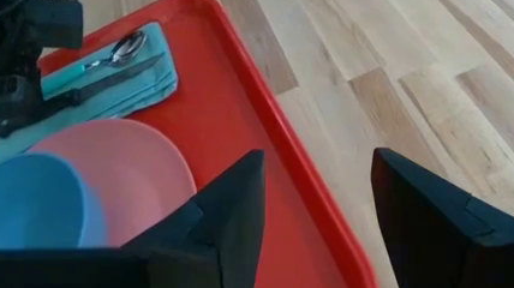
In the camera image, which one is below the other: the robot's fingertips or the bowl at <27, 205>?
The bowl at <27, 205> appears below the robot's fingertips in the camera image.

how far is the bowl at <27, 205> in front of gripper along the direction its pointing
About 19.5 centimetres, forward only.

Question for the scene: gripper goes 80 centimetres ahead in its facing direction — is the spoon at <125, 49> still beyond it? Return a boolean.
false

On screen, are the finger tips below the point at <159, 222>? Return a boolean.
False.

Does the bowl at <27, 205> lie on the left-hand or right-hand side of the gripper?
Left, as far as I can tell.

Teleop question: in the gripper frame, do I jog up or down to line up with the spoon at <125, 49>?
Go down.

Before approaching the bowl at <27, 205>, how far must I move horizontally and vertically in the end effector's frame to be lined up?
Shift 24.0 centimetres left and 15.7 centimetres down.

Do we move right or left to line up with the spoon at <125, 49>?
Easy: left.

